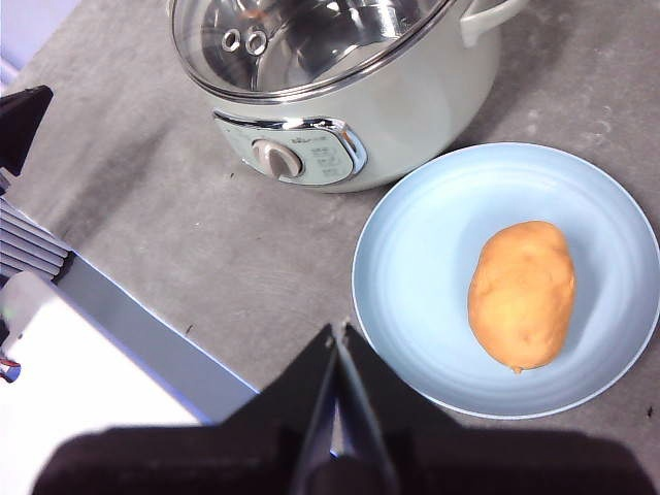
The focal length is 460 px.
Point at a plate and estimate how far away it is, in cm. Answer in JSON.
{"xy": [427, 231], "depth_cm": 37.1}
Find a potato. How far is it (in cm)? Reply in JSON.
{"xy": [521, 296], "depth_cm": 27.3}
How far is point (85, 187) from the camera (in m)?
0.541
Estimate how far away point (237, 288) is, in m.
0.416
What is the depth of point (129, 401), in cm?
40.6
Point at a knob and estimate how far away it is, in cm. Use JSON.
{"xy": [278, 162], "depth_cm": 34.3}
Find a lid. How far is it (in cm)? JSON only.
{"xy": [245, 48], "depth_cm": 38.8}
